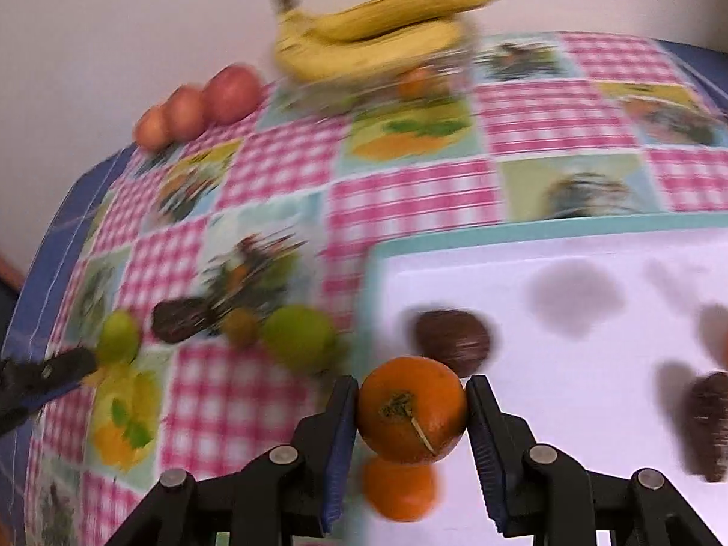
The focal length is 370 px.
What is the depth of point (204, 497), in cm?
6.3
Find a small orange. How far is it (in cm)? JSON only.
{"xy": [401, 492], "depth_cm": 14.2}
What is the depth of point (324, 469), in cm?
7.2
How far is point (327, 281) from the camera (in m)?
0.243
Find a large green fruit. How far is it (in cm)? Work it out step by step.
Location: (301, 338)
Opposite edges: (284, 366), (318, 310)
Apparent size = √((318 - 284)² + (366 - 310)²) = 66 px
True size ≈ 3.7 cm
Depth = focal length × true size / apparent size = 370 × 3.7 / 66 = 20.7 cm
